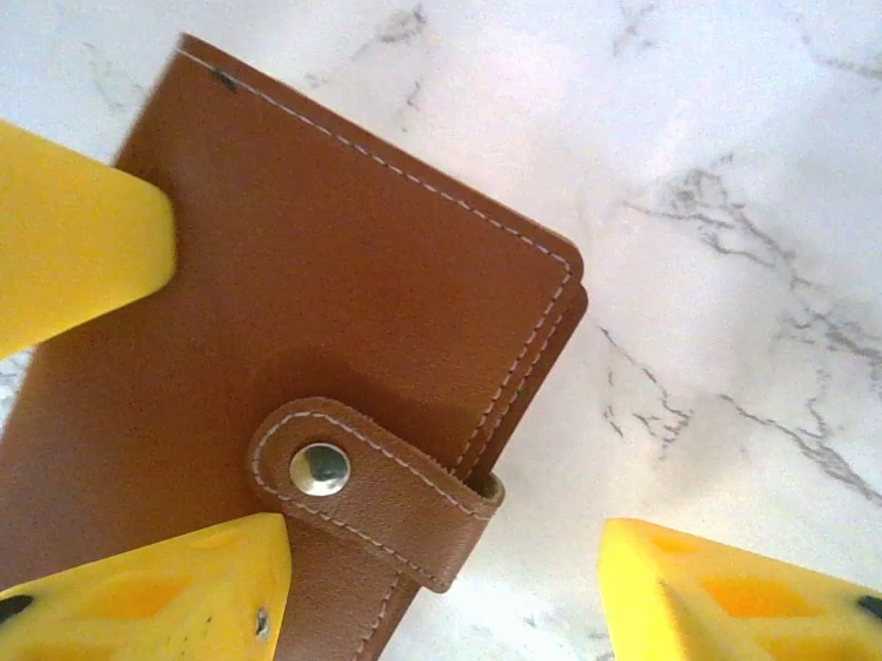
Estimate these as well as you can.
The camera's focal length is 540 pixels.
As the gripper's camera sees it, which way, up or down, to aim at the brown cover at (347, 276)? Go up to aim at the brown cover at (347, 276).
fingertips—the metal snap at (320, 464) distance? I'd put it at 2.6 centimeters.
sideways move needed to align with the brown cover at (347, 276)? Just about 1.5 centimeters to the left.
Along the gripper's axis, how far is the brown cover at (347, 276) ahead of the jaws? Around 1.2 centimeters to go.
